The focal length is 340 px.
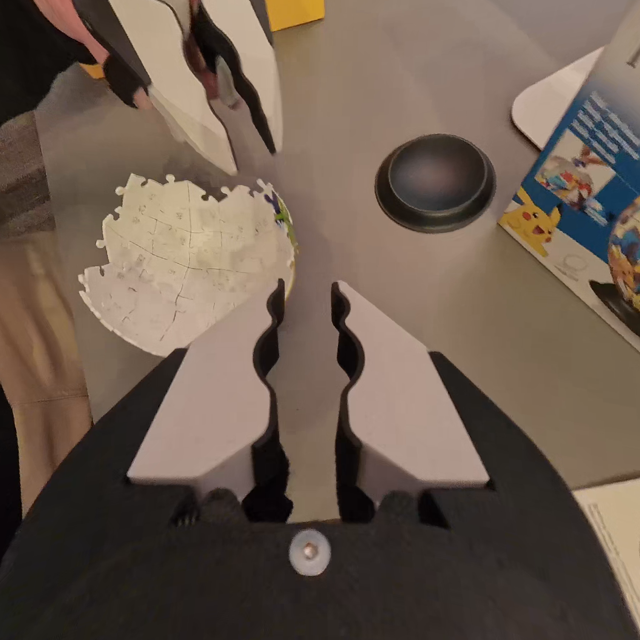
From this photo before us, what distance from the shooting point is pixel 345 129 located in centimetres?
30.8

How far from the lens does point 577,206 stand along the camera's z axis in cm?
19.5

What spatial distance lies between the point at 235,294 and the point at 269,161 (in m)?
0.132

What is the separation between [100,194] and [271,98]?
0.231 m

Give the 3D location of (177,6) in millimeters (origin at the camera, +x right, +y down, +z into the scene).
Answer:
(-81, -179, 190)

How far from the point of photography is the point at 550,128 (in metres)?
0.274

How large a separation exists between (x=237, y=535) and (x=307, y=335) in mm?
207

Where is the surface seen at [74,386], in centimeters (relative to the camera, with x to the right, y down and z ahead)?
(-22.0, 5.9, 29.9)

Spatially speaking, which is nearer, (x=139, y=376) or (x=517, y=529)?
(x=517, y=529)

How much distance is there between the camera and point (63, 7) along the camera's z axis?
184mm

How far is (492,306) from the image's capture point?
0.801 feet

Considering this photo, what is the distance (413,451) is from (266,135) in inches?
7.81

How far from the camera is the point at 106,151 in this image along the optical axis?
1.128 feet

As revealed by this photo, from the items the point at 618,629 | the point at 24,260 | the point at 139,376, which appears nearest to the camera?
the point at 618,629

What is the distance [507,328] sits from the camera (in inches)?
9.36

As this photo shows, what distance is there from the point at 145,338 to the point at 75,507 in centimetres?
17.0

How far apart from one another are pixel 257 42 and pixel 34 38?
0.522 feet

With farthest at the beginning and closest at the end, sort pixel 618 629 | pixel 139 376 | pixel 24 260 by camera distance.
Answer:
pixel 24 260 → pixel 139 376 → pixel 618 629

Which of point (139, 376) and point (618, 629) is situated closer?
point (618, 629)

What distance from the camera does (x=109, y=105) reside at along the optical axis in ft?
1.192

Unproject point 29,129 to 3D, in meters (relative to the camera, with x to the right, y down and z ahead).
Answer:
(-1.266, -0.828, 1.438)

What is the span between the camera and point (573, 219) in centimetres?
20.2
